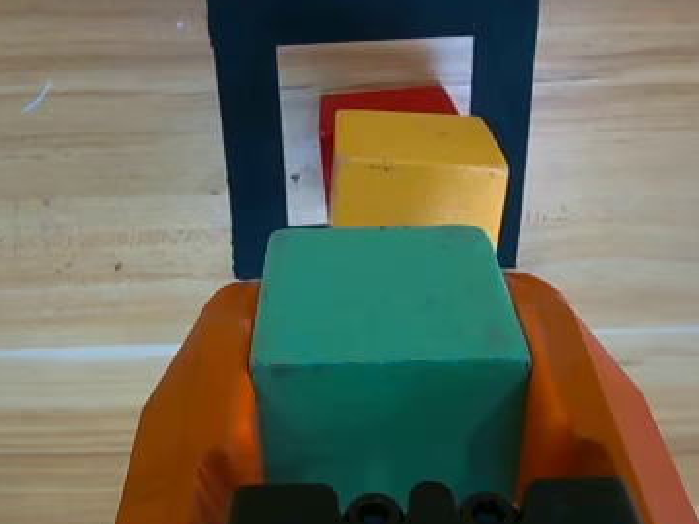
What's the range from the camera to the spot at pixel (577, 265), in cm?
Roughly 28.0 cm
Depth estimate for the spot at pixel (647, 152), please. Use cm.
Roughly 26.1 cm
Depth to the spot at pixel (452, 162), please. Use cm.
Roughly 17.8 cm
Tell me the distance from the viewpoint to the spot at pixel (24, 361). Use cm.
Roughly 29.1 cm
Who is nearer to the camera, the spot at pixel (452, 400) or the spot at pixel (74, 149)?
The spot at pixel (452, 400)
